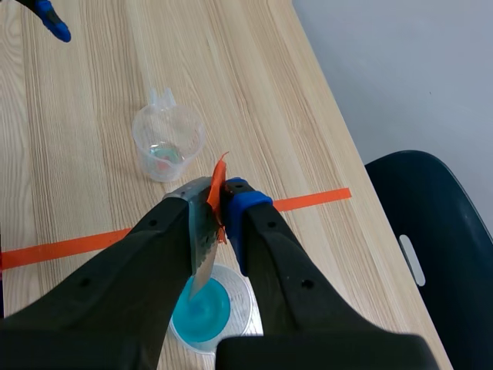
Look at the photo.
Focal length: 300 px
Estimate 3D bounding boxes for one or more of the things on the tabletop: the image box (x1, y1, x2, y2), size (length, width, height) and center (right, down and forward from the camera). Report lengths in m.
- clear plastic cup: [132, 89, 205, 182]; [0.171, 0.108, 0.090]; [-0.112, -0.090, 0.448] m

